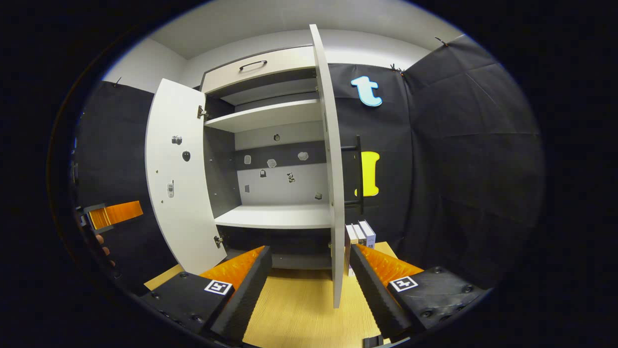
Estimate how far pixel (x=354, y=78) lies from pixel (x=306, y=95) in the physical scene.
Looks like 46.2 cm.
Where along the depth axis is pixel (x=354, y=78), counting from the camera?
Roughly 88.1 cm from the viewpoint.
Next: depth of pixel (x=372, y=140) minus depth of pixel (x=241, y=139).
About 13.1 cm further away.
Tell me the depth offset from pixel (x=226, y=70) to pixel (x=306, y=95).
It's 25.3 cm farther away.
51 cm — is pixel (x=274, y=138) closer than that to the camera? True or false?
False
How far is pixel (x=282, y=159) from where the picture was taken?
It's about 74.6 cm away.
